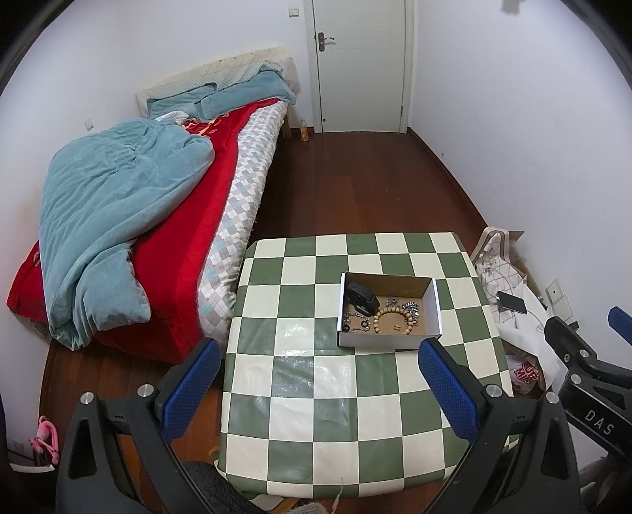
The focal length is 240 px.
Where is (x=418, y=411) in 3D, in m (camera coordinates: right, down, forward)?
(0.170, 0.243, 0.335)

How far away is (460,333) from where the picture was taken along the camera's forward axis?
0.413m

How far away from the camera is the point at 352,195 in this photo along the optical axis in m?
1.417

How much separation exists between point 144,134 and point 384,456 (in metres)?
1.501

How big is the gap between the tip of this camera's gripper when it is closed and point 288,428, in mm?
310

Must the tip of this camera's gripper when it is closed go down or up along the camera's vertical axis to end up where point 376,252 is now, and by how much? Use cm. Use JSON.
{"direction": "up", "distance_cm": 7.1}

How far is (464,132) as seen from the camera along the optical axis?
3.708 feet

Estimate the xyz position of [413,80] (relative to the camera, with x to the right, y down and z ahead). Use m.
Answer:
(0.867, -1.709, 1.585)

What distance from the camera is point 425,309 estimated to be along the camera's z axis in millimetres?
440

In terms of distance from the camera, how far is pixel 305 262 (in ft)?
1.797

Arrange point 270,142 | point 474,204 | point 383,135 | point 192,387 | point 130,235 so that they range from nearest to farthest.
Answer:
point 192,387 → point 130,235 → point 270,142 → point 474,204 → point 383,135

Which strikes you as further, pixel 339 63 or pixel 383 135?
pixel 383 135

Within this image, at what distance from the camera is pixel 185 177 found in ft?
2.171

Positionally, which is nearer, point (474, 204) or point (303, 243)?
point (303, 243)

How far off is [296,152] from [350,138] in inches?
21.07

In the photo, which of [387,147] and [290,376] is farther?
[387,147]

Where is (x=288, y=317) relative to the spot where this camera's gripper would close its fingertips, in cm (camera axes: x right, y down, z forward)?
(-5.7, 6.1, 33.5)

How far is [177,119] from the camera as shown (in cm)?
134.5

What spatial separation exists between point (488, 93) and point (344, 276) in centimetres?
130.0

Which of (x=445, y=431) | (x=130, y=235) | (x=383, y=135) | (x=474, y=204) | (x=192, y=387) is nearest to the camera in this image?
(x=192, y=387)

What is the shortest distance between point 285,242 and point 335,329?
25.6 cm

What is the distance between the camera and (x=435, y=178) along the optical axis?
1.526 metres

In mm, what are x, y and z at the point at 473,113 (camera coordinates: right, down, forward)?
(902, -899, 973)

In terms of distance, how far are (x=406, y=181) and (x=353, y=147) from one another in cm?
62.5

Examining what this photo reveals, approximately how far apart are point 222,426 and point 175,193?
63.8cm

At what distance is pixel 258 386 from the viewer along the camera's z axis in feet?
1.254

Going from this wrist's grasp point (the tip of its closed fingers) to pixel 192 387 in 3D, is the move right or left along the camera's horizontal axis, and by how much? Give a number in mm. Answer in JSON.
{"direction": "left", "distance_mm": 50}
